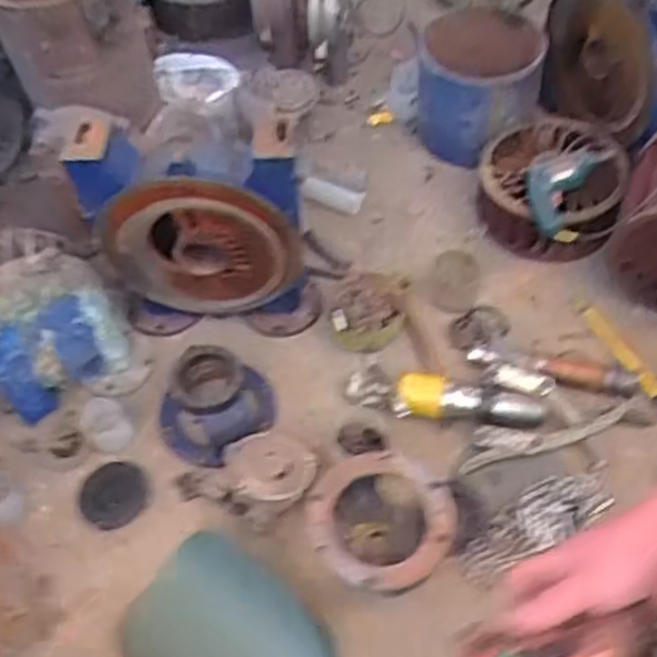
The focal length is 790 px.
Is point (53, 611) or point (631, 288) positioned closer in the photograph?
point (53, 611)

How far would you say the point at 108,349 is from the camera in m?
1.676

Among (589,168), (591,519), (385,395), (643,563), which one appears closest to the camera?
(643,563)

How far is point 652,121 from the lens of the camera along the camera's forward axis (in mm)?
1883

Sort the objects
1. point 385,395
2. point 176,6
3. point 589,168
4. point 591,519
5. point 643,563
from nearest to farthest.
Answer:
point 643,563
point 591,519
point 385,395
point 589,168
point 176,6

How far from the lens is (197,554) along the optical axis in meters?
1.391

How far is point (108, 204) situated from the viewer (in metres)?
1.503

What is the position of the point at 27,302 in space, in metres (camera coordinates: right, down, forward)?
(-0.548, -0.048, 1.450)

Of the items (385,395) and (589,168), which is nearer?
(385,395)

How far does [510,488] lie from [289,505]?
42.7 cm

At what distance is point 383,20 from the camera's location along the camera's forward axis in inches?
94.50

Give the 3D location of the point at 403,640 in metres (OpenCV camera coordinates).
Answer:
(0.131, 0.540, 1.364)

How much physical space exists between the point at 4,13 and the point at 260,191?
0.720m

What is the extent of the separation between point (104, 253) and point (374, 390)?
0.614 m

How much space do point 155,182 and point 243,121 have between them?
1.867 ft

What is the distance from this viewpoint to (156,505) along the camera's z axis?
5.058ft

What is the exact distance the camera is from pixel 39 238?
5.582 ft

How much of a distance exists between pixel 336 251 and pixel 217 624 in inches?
35.04

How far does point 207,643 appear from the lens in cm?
133.3

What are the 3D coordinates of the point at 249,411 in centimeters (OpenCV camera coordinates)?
(-15.6, 16.4, 156.4)

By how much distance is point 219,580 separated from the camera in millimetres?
1374

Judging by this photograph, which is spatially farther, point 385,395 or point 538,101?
point 538,101

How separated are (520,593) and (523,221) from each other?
131.5 centimetres
